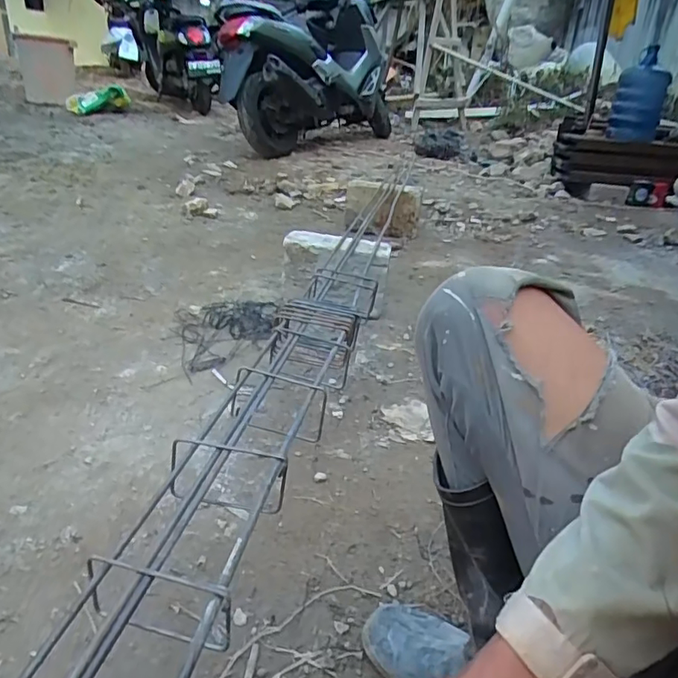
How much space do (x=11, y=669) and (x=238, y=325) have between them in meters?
0.877

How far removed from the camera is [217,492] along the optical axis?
0.874 meters

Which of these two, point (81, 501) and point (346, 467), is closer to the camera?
point (81, 501)

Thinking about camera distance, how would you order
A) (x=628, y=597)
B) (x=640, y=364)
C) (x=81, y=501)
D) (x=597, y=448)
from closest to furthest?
(x=628, y=597)
(x=597, y=448)
(x=81, y=501)
(x=640, y=364)

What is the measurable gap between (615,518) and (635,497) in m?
0.018

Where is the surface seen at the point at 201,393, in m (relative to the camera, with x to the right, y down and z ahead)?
(-0.286, 0.114, 1.123)

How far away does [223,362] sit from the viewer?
1.245m

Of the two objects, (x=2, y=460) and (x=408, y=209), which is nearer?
(x=2, y=460)

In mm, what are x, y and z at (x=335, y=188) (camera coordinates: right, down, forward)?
(-18, -801, 2874)

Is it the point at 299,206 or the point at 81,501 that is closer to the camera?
the point at 81,501

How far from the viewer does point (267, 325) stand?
1.365m

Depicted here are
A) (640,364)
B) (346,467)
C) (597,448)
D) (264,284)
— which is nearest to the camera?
(597,448)

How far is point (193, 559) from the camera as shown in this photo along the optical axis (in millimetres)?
755

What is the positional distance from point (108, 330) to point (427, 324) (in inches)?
43.12

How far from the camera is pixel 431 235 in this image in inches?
93.42

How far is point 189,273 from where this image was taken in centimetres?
171.4

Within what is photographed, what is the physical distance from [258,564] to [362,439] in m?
0.343

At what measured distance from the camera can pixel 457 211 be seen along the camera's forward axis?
2.688m

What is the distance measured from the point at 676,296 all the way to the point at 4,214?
2.577 m

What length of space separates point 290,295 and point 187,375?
1.466 ft

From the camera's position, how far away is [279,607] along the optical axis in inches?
27.72

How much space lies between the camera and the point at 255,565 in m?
0.757

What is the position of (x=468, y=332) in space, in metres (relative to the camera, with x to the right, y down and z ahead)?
(0.107, -0.005, 0.445)
